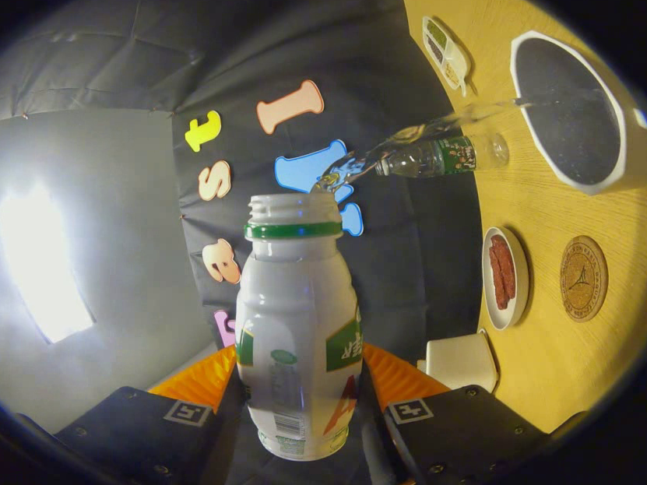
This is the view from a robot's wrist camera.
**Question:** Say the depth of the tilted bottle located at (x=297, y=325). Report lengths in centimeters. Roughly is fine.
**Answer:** 9 centimeters.

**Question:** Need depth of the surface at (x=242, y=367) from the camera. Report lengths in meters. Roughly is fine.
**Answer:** 0.10 meters.

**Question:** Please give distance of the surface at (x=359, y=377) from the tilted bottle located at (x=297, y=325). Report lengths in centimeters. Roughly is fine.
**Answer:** 5 centimeters.

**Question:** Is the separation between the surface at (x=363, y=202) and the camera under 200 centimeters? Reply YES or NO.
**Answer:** YES.

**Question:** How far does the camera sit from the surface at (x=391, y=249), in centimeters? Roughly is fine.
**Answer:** 77 centimeters.

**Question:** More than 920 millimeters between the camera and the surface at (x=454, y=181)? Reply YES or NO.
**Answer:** NO.

